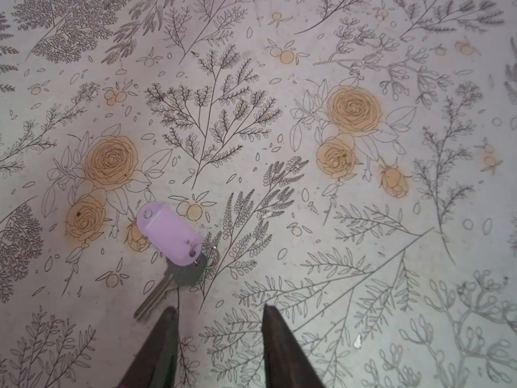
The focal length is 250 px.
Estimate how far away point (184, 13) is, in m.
0.229
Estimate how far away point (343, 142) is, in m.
0.183
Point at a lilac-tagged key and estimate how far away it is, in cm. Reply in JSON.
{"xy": [172, 235], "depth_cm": 16.5}
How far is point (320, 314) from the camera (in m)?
0.149
